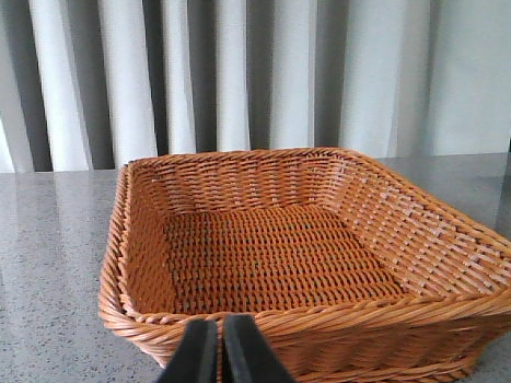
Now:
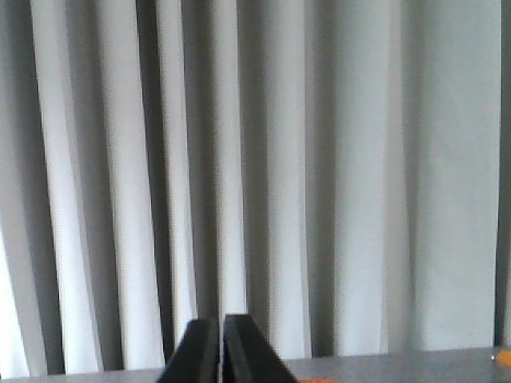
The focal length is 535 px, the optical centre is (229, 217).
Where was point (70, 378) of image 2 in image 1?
[58, 173]
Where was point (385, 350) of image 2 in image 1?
[393, 154]
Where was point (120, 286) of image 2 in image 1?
[108, 76]
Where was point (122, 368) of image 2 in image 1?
[113, 171]
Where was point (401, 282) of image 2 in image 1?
[416, 77]
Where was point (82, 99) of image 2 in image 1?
out of view
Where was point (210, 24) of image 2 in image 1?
out of view
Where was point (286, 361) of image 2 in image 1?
hidden
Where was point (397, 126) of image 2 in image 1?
out of view
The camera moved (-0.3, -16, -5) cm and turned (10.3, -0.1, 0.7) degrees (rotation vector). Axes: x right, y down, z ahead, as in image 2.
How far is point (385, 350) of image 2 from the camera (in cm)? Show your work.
In image 1: (393, 154)
Lens distortion: small
Corrected for the turn = (393, 154) rotated by (-10.3, 0.1, -0.7) degrees = (393, 249)
Parallax in y = 249 - 350 = -101 px
Pixels from centre = 249 - 217 = 32 px
Depth = (focal length * move down - pixels from centre * move ahead) / parallax = (535 * (-16) - 32 * (-5)) / (-101) = (-8560 - (-160)) / (-101) = -8400 / (-101) = 83.2 cm
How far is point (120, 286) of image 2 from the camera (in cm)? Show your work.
In image 1: (108, 76)
Lens distortion: small
Corrected for the turn = (108, 76) rotated by (-10.3, 0.1, -0.7) degrees = (111, 177)
Parallax in y = 177 - 286 = -109 px
Pixels from centre = 177 - 217 = -40 px
Depth = (focal length * move down - pixels from centre * move ahead) / parallax = (535 * (-16) - (-40) * (-5)) / (-109) = (-8560 - 200) / (-109) = -8760 / (-109) = 80.4 cm
